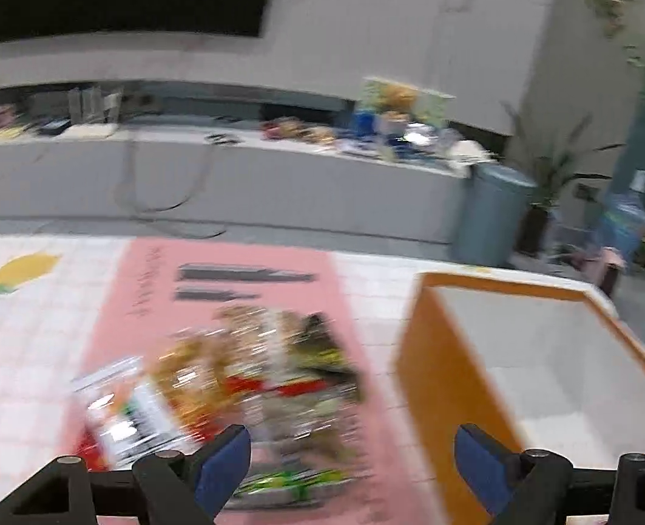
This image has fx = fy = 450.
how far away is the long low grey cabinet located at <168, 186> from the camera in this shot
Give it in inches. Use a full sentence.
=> The distance from the camera to the long low grey cabinet located at <168, 186> is 59.4 inches.
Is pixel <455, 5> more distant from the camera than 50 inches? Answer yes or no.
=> Yes.
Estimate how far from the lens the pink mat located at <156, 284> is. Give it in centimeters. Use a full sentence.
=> From the viewpoint of this photo, the pink mat located at <156, 284> is 50.8 centimeters away.
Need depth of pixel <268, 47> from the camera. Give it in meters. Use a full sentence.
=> The distance from the camera to pixel <268, 47> is 1.569 meters.
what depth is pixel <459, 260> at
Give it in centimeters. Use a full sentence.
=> Looking through the camera, pixel <459, 260> is about 172.0 centimeters away.
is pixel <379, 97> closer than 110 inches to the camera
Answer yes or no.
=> Yes.
